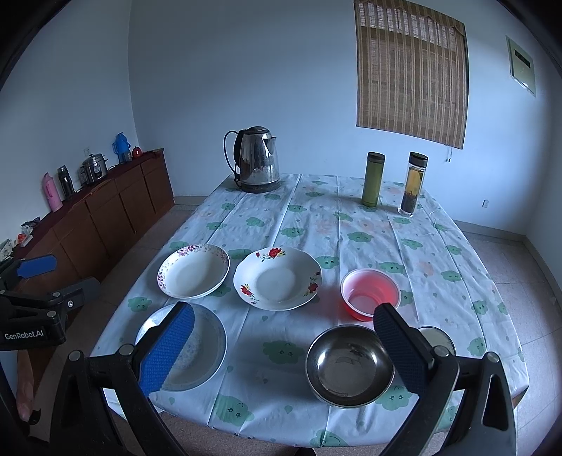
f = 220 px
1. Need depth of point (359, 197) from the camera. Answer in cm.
approx. 76.3 centimeters
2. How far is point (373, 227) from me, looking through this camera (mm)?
approx. 605 millimeters
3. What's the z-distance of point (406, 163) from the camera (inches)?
approx. 69.4 inches
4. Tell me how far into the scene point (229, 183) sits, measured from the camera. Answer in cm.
approx. 89.5 centimeters
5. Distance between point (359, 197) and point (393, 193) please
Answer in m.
approx. 0.188 meters
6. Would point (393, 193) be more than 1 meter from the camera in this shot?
no
